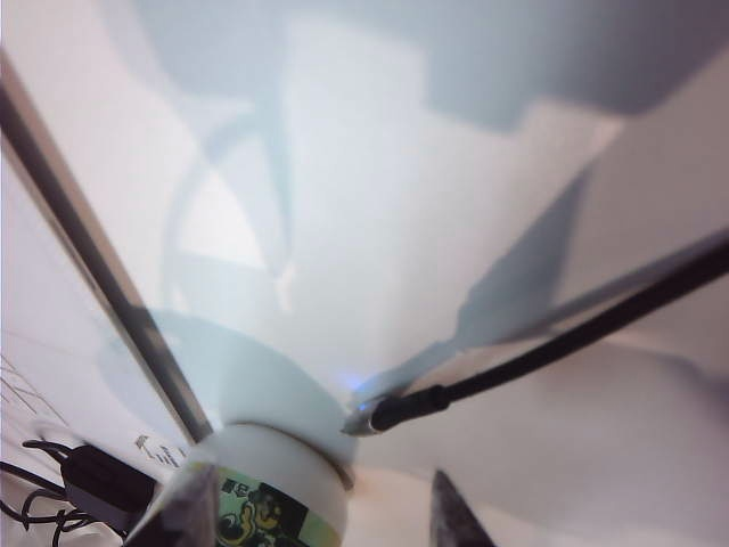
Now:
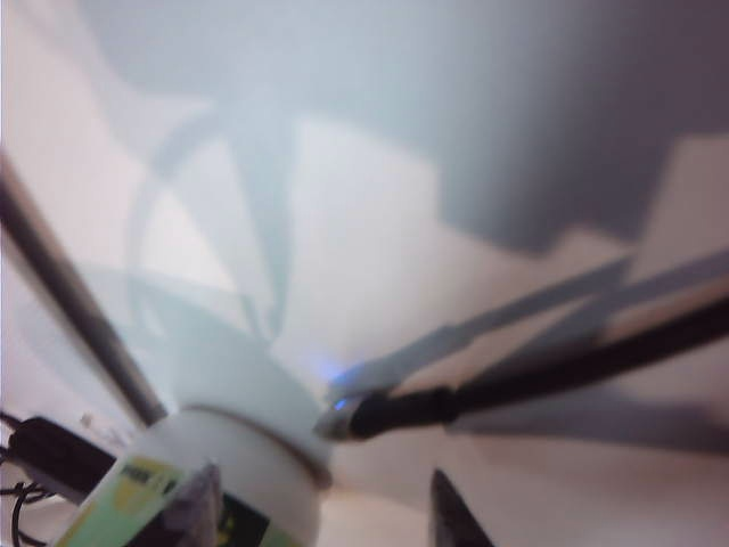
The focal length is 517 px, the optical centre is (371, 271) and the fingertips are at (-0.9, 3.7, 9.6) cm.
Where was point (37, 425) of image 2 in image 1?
[85, 451]
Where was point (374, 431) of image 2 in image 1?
[389, 424]
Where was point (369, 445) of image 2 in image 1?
[387, 434]
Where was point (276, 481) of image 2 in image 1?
[309, 478]
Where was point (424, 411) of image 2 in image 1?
[424, 404]
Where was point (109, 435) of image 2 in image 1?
[160, 456]
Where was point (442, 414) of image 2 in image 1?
[437, 403]
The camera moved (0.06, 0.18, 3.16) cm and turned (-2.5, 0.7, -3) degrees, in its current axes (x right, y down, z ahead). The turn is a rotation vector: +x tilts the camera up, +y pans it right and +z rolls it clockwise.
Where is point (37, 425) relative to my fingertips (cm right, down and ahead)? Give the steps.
In image 1: (85, 451)
Lens distortion: small
With the camera's turn undone = (85, 451) rotated by (2.5, -0.7, 3) degrees = (72, 412)
Disparity in x = 72 - 37 = 35 px
Pixels from centre = 72 - 371 = -299 px
Depth = (focal length * move right - pixels from centre * move ahead) / disparity = (517 * 0.06 - (-299) * 3.16) / 35 = (31.02 - (-944.84)) / 35 = 975.86 / 35 = 27.9 cm
Right of the camera = (x - centre x) * depth / focal length = (37 - 371) * 27.9 / 517 = -18.0 cm
Down from the camera = (y - centre y) * depth / focal length = (425 - 271) * 27.9 / 517 = 8.3 cm
From the fingertips = (right, down, depth) - fingertips = (-18.0, 8.3, 27.9) - (-0.9, 3.7, 9.6) = (-17.1, 4.6, 18.3) cm
Between the fingers? no
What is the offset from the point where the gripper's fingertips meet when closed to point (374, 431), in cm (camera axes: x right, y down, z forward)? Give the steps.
In image 1: (389, 424)
Lens distortion: small
With the camera's turn undone = (389, 424) rotated by (2.5, -0.7, 3) degrees = (375, 400)
Disparity in y = 400 - 431 = -31 px
Pixels from centre = 400 - 271 = 129 px
Depth = (focal length * move down - pixels from centre * move ahead) / disparity = (517 * 0.18 - 129 * 3.16) / (-31) = (93.06 - 407.64) / (-31) = -314.58 / (-31) = 10.1 cm
Right of the camera = (x - centre x) * depth / focal length = (374 - 371) * 10.1 / 517 = 0.1 cm
Down from the camera = (y - centre y) * depth / focal length = (431 - 271) * 10.1 / 517 = 3.1 cm
From the fingertips = (right, down, depth) - fingertips = (0.1, 3.1, 10.1) - (-0.9, 3.7, 9.6) = (1.0, -0.6, 0.5) cm
Between the fingers? maybe
